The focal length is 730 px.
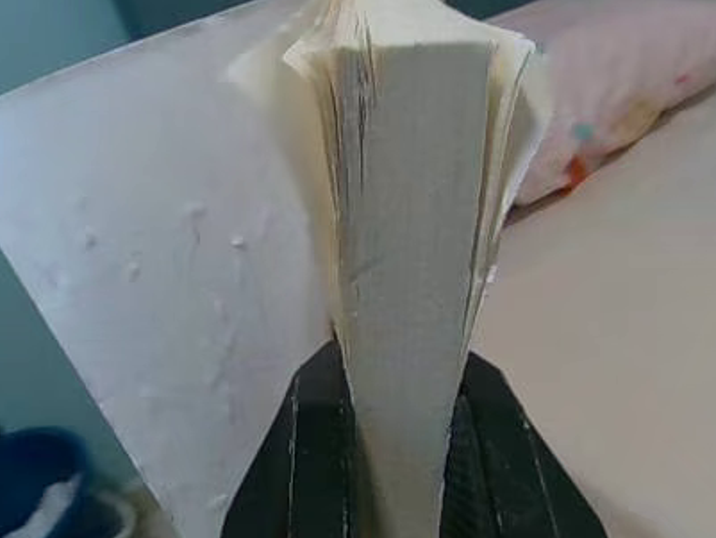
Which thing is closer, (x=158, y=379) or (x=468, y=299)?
(x=468, y=299)

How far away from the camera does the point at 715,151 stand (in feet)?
2.783

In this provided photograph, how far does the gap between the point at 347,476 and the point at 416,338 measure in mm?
16

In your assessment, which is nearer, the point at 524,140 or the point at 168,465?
the point at 524,140

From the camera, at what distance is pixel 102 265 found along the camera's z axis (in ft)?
0.378

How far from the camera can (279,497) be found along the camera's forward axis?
0.232 feet

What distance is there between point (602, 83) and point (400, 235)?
0.870m

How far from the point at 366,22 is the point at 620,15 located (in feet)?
3.077

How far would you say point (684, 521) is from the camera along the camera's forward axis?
51.2 centimetres

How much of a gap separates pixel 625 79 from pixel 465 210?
88.4 cm

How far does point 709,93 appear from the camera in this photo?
0.941 meters

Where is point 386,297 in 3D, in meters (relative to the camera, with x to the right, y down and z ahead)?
(0.003, 0.003, 0.076)

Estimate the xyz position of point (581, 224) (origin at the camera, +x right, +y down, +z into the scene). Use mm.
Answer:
(248, -50, 824)

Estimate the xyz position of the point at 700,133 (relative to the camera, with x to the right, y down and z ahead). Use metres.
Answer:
(0.405, -0.161, 0.883)

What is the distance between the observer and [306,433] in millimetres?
77

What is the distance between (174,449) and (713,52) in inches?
37.43

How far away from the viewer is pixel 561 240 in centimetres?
81.2

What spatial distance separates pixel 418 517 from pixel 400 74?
49mm

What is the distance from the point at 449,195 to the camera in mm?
74

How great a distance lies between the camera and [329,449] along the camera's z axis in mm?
74

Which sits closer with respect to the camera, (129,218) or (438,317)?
(438,317)
